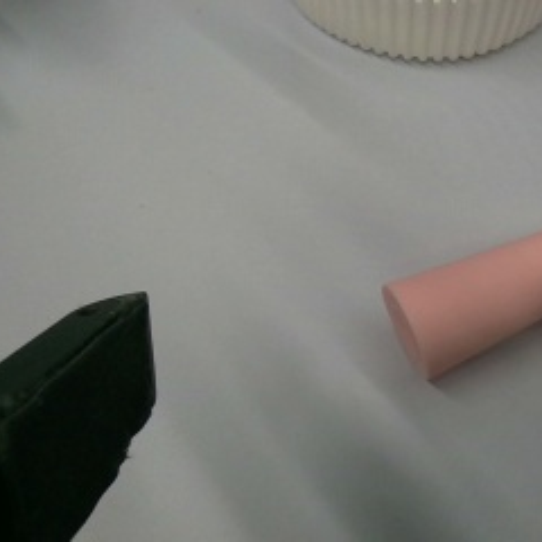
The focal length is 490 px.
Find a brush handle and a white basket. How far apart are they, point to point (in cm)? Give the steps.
Brush handle: pixel (470, 301), depth ~ 14.2 cm
White basket: pixel (405, 28), depth ~ 21.7 cm
Gap in the image plane ~ 11.7 cm
Depth gap = 21.7 - 14.2 = 7.5 cm
Straight-line distance = sqrt(gap in the image plane**2 + depth gap**2) = sqrt(11.7**2 + 7.5**2) = 13.9 cm
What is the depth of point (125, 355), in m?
0.08
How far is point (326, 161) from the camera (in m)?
0.20
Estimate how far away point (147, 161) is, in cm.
21.2
